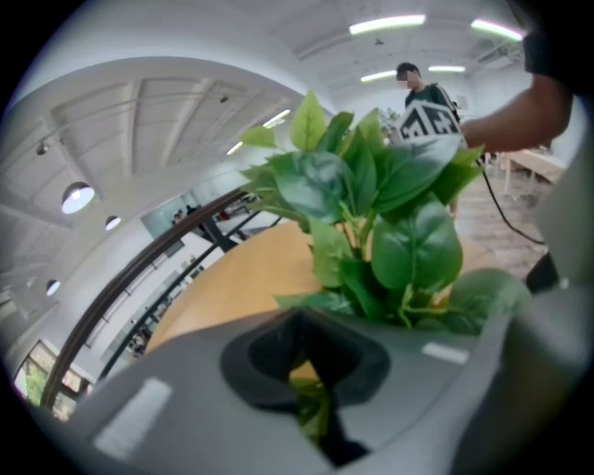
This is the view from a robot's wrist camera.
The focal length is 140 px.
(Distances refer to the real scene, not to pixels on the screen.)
The point at (225, 238) and the point at (198, 141) are 442.0 cm apart.
The point at (276, 126) and the point at (327, 206) are 514.7 cm apart.
The point at (196, 202) and the point at (183, 294) are 496.3 cm apart.
Of the point at (183, 294) and the point at (276, 126), the camera is farther from the point at (276, 126).
Between the point at (225, 238) and the point at (196, 202), the one more in the foreground is the point at (225, 238).
